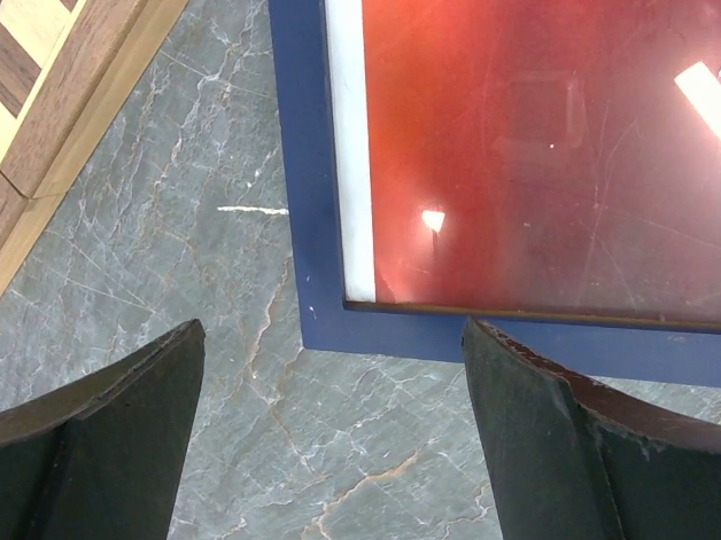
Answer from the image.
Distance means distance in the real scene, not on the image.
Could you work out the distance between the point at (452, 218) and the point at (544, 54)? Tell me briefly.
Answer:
~6.5 cm
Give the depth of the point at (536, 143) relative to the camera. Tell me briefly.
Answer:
That's 18.0 cm.
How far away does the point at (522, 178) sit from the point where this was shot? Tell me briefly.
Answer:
Looks like 18.5 cm.
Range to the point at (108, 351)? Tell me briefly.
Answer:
The point at (108, 351) sits about 28.4 cm away.
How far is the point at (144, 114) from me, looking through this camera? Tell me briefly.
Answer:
It's roughly 23.0 cm from the lens.
